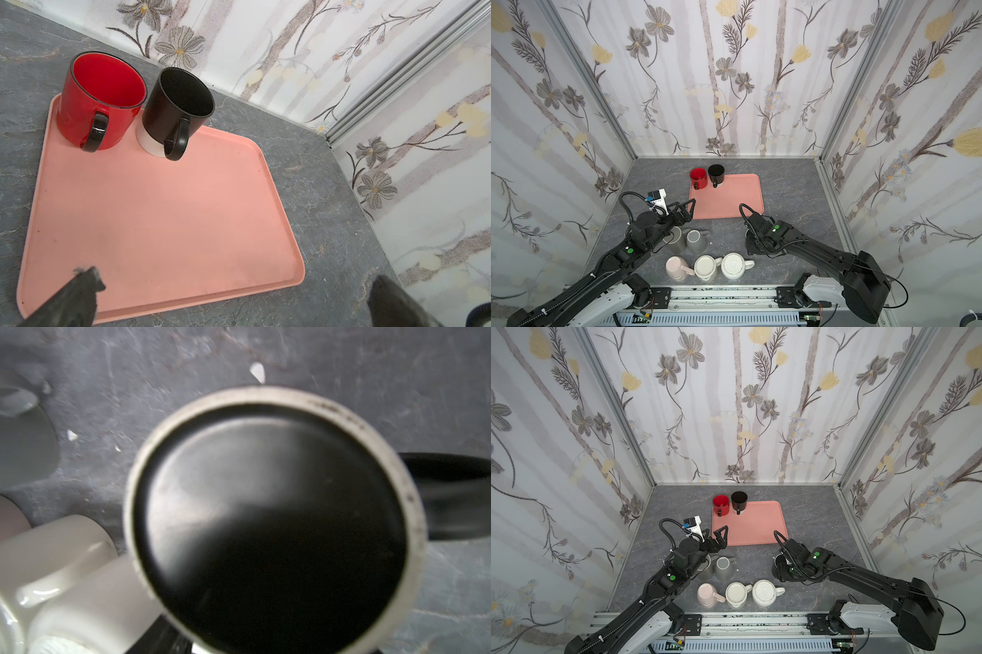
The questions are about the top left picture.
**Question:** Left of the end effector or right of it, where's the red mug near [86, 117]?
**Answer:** I'd say left.

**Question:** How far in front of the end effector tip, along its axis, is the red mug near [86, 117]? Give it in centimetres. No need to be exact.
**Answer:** Something like 22 cm.

